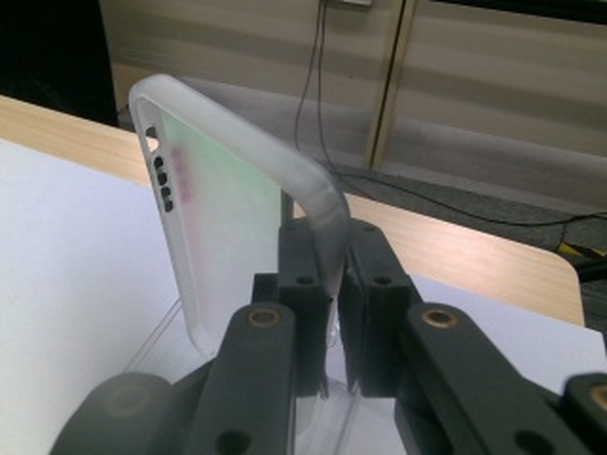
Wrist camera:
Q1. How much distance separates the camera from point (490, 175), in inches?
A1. Around 62.8 in.

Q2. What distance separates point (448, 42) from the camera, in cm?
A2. That's 123.2 cm.

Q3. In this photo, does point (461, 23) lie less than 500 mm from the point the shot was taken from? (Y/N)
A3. N.

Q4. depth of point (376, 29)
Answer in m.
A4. Its depth is about 1.267 m.

